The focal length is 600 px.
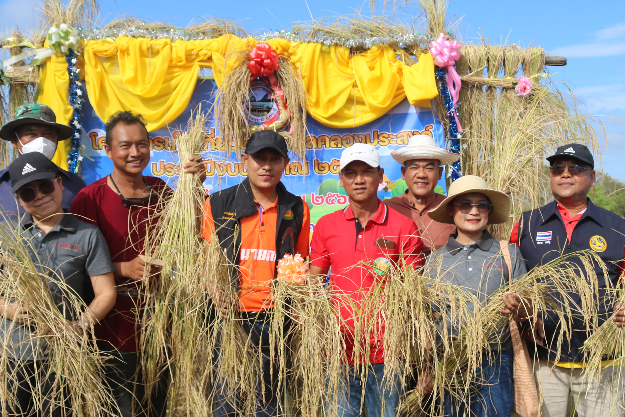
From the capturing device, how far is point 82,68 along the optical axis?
177 inches

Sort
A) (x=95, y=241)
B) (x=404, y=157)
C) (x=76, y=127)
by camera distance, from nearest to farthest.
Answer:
(x=95, y=241)
(x=404, y=157)
(x=76, y=127)

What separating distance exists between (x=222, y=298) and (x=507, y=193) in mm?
2367

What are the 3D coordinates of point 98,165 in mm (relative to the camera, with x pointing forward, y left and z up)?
(4511, 1585, 319)

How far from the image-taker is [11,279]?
2211 millimetres

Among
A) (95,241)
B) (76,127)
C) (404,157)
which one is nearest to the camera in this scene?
(95,241)

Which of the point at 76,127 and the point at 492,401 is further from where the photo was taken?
the point at 76,127

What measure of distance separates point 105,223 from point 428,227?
5.03 feet

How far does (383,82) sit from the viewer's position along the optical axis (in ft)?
15.2

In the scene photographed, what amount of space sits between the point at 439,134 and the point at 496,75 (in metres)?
0.70

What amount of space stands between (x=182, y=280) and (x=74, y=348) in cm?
52

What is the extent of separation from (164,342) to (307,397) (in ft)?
2.28

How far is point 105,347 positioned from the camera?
2623 millimetres

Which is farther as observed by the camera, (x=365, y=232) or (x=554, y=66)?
(x=554, y=66)

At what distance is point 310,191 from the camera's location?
15.3 ft

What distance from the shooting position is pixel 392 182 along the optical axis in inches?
184

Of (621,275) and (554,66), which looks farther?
(554,66)

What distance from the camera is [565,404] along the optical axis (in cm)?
259

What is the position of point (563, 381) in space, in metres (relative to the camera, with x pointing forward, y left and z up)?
(2.60, -1.10, -0.76)

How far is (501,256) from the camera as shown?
8.31ft

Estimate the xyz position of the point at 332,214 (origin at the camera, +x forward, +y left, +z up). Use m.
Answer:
(2.69, -0.09, -0.03)

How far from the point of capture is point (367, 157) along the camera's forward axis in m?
2.63

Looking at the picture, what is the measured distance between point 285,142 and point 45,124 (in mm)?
1203
